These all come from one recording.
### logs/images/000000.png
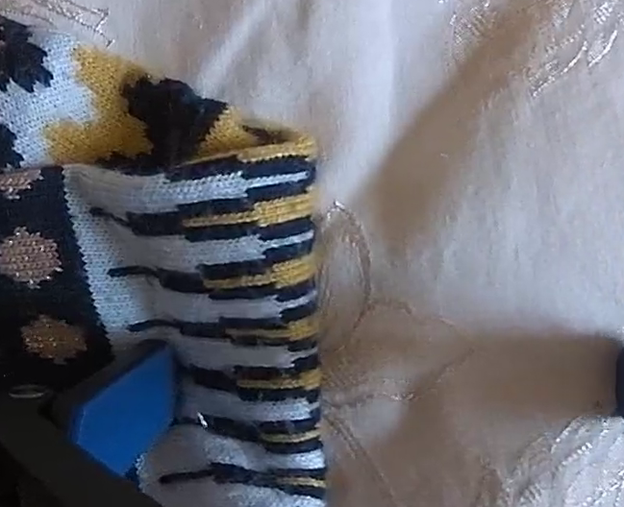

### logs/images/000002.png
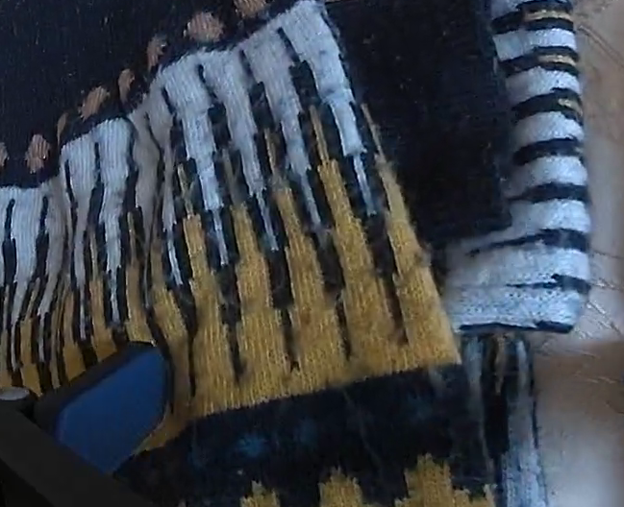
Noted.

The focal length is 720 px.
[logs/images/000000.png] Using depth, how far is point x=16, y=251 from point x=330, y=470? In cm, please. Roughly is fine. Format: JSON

{"estimate_cm": 7}

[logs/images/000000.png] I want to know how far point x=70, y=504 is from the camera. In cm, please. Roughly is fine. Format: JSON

{"estimate_cm": 7}

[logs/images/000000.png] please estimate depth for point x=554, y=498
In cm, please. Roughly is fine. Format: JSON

{"estimate_cm": 13}

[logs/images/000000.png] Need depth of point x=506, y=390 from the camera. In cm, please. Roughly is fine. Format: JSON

{"estimate_cm": 13}

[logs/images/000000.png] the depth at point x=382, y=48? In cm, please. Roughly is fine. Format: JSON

{"estimate_cm": 14}

